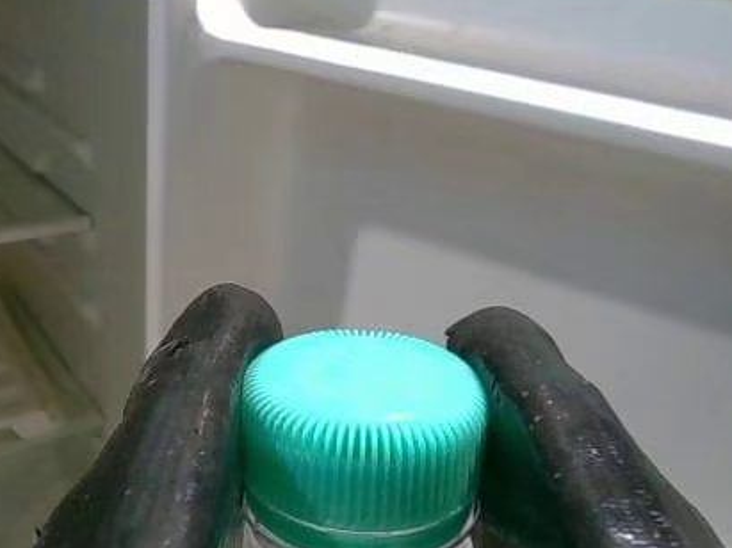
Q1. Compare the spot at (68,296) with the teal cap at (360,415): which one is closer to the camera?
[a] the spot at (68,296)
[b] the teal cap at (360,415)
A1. b

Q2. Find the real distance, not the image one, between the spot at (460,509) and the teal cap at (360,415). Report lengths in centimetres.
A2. 1.6 centimetres.

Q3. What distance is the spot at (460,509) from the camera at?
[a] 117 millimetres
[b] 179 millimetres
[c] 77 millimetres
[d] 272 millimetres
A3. c

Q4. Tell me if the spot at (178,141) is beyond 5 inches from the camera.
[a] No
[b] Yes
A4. b

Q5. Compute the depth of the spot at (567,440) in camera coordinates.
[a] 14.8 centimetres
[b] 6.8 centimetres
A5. b

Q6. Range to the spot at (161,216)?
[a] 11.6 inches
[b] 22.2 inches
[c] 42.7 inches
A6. a

